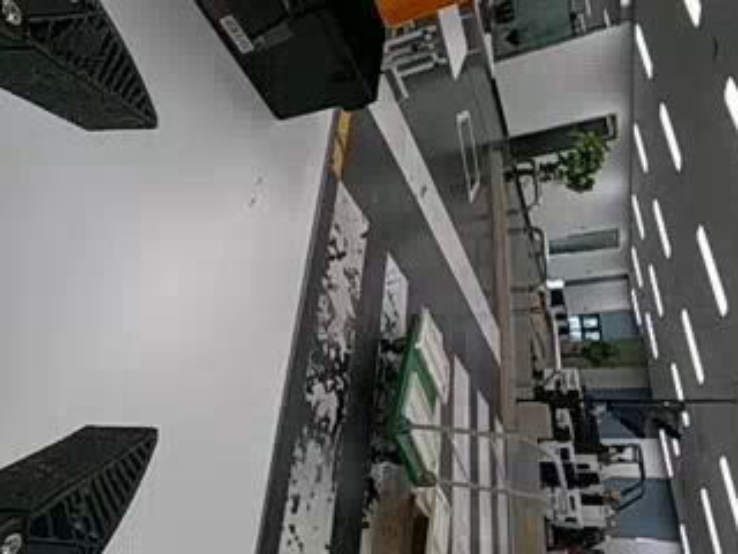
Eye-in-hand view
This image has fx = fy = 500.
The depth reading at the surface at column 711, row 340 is 7.07 metres.
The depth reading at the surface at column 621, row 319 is 12.86 metres.
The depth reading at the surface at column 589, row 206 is 11.80 metres.
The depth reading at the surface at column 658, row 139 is 8.44 metres.
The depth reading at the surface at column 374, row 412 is 2.78 metres.
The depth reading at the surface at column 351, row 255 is 2.77 metres.
